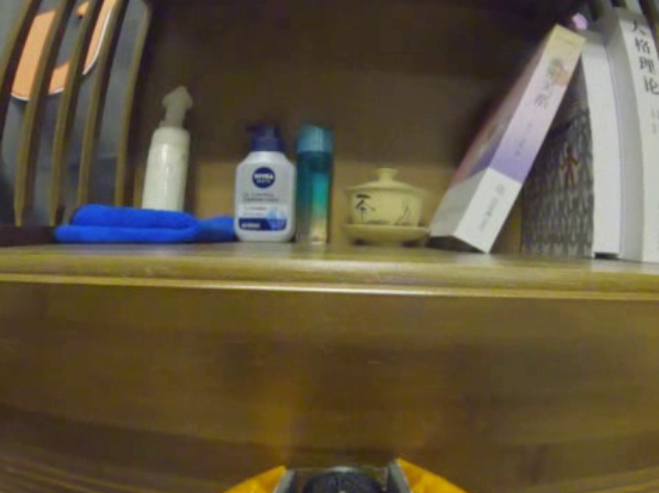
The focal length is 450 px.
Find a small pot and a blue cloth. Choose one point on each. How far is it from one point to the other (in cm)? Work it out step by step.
Small pot: pixel (382, 200), depth ≈ 40.4 cm
Blue cloth: pixel (213, 228), depth ≈ 38.8 cm
Offset in the image plane ≈ 15.4 cm
Depth offset = 40.4 - 38.8 = 1.6 cm
Distance = √(offset in the image plane² + depth offset²) = √(15.4² + 1.6²) = 15.5 cm
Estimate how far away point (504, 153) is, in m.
0.302
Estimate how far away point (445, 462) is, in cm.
14.1
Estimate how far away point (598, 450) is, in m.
0.139
